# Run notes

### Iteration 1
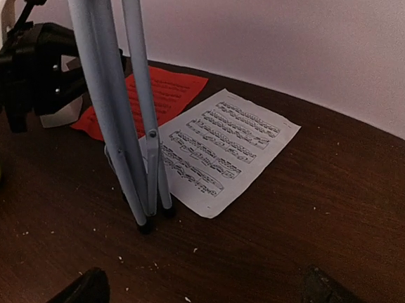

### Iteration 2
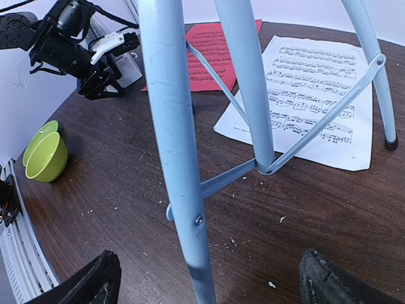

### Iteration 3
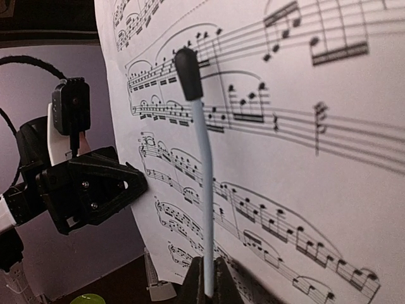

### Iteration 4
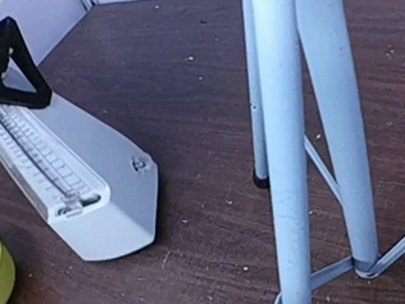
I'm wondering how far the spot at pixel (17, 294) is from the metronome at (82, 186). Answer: 18.9 centimeters
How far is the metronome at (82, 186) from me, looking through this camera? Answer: 36.7 centimeters
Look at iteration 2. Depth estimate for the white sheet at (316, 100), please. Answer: 28.1 centimeters
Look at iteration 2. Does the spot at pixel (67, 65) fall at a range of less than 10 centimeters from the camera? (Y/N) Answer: N
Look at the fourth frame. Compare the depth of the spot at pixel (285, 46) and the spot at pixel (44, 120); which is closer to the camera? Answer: The spot at pixel (285, 46)
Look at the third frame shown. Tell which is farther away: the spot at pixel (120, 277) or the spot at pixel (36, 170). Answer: The spot at pixel (120, 277)
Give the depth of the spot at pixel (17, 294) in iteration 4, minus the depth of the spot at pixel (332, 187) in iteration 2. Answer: 24.2 centimeters
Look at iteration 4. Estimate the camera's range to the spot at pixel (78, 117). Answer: 39.4 centimeters
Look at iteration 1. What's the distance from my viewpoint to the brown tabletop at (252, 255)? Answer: 29.2 centimeters
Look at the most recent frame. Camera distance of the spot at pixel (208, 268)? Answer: 38.5 centimeters
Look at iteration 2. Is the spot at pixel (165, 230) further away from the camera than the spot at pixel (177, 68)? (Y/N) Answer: Y
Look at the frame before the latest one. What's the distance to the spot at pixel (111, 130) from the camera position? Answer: 81.8 centimeters
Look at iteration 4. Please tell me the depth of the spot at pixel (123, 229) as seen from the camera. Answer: 39.2 centimeters
